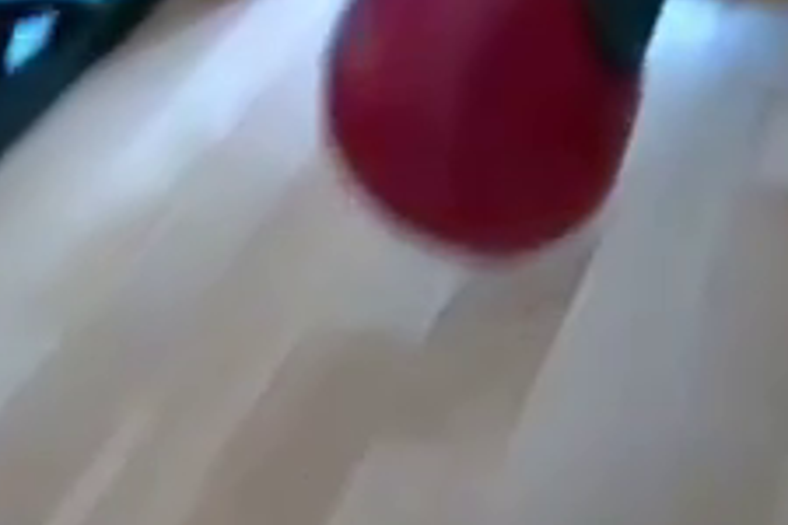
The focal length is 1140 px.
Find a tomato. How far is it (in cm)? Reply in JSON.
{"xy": [474, 89], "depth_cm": 21.6}
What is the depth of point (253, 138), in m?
0.530
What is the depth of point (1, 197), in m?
0.517
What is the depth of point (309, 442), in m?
0.402
